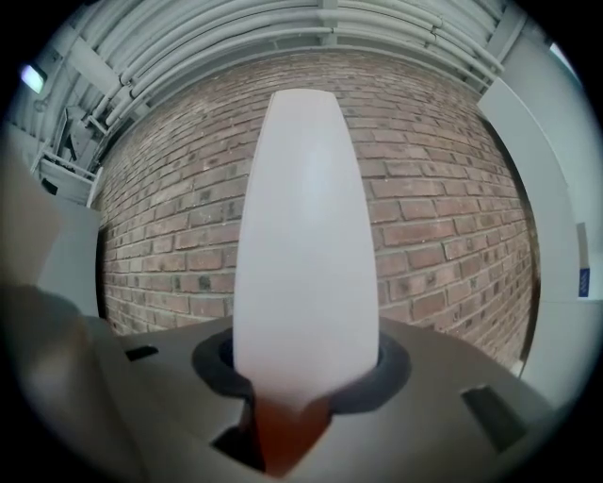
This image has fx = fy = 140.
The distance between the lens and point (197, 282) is 31.0 centimetres.
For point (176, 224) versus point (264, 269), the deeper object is point (176, 224).
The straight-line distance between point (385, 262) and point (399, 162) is 27.6 centimetres.
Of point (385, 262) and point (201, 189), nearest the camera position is point (385, 262).
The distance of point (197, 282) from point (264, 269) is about 36.6 centimetres.
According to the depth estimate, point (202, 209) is 34.2 centimetres from the camera.
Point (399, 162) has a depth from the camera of 31.3 centimetres.
